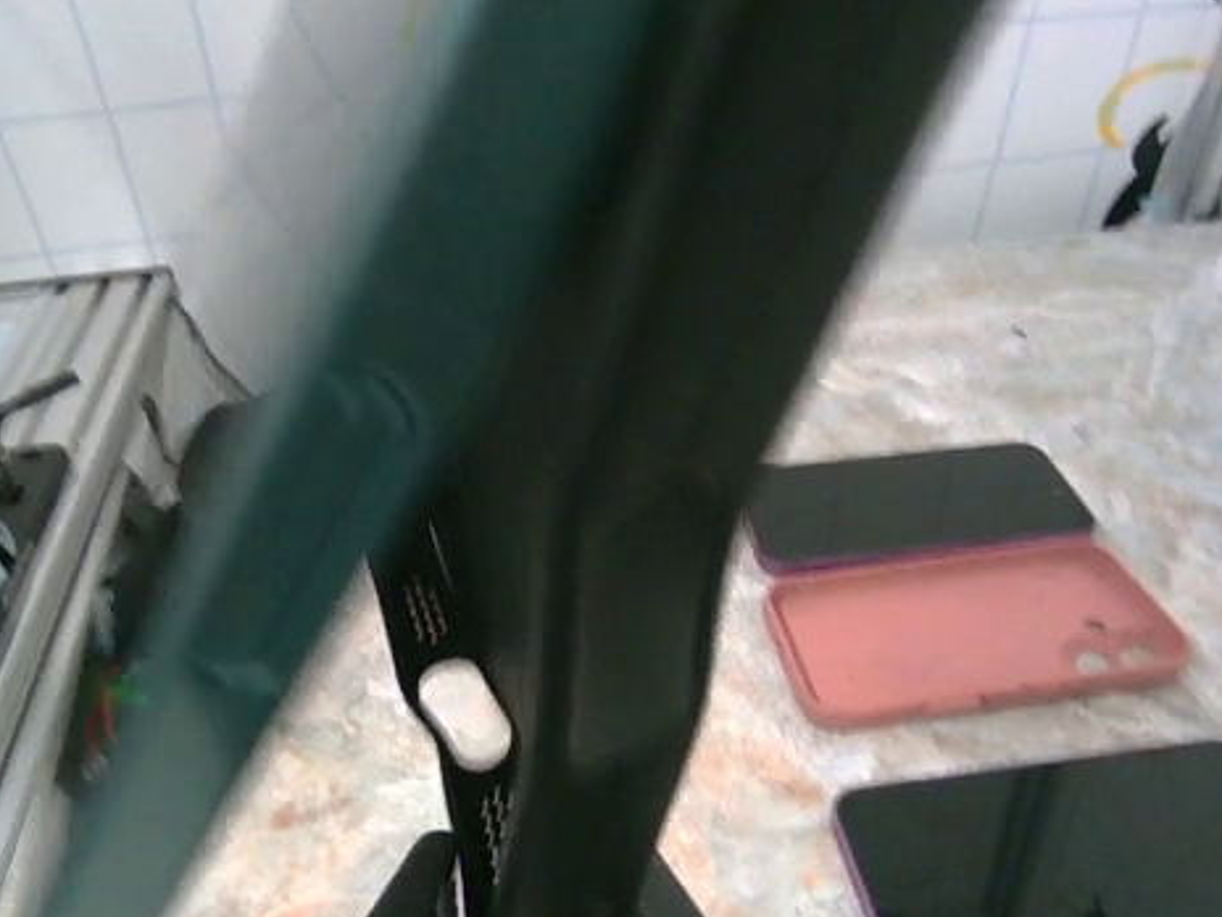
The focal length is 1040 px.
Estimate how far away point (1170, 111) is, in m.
0.697
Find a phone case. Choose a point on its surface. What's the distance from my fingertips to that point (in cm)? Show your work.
Where the fingertips would meet: at (532, 884), depth ≈ 9.5 cm
Phone case: at (1002, 625), depth ≈ 40.6 cm
Forward = object depth − fingertip depth = 40.6 − 9.5 = 31.1 cm
Right of the fingertips ≈ 19.2 cm
Down from the fingertips ≈ 1.2 cm
Total distance = √(forward² + right² + down²) = √(31.1² + 19.2² + 1.2²) = 36.6 cm
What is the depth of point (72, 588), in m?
0.475
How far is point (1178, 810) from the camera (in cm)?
33.4
